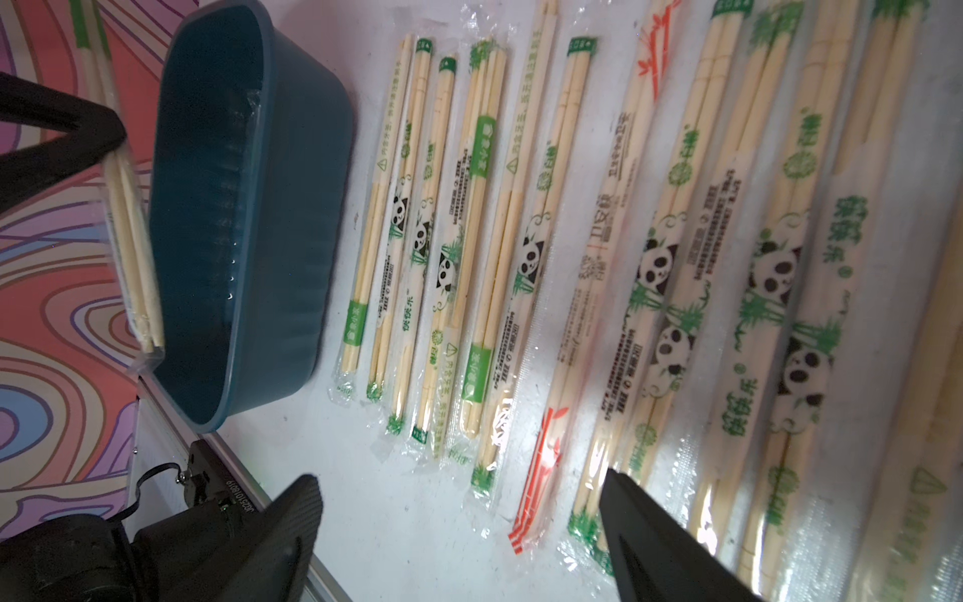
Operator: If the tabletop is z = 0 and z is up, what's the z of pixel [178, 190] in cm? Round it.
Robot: Its height is 4 cm.
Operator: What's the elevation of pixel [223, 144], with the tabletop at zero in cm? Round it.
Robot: Its height is 2 cm.
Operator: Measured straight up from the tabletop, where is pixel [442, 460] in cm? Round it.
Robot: It's 0 cm up.
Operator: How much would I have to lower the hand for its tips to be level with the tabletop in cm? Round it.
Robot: The tips are 7 cm up.
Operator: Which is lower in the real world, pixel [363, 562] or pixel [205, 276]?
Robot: It's pixel [363, 562].
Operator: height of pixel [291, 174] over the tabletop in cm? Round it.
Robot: Its height is 4 cm.
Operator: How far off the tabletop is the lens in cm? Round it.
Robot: It's 15 cm up.
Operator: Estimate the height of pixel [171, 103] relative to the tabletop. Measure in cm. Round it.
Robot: Its height is 6 cm.
